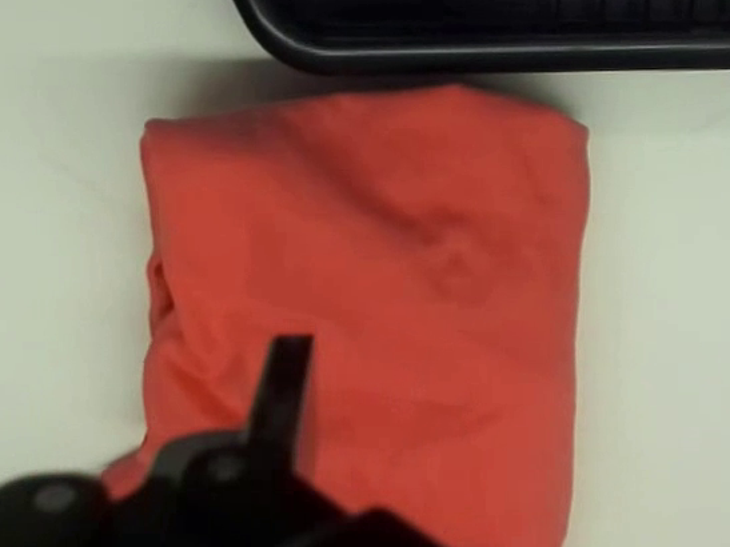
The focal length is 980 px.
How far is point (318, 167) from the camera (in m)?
0.347
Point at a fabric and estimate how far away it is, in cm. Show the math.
Pixel: (370, 216)
Endpoints: (153, 305), (572, 349)
Size in pixels = sqrt((572 - 153)^2 + (349 - 305)^2) = 421 px
Physical size: about 16.5 cm
Distance from the camera = focal length * physical size / size in pixels = 980 * 16.5 / 421 = 38.4 cm
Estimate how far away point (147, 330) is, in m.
0.419
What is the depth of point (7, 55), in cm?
38.3
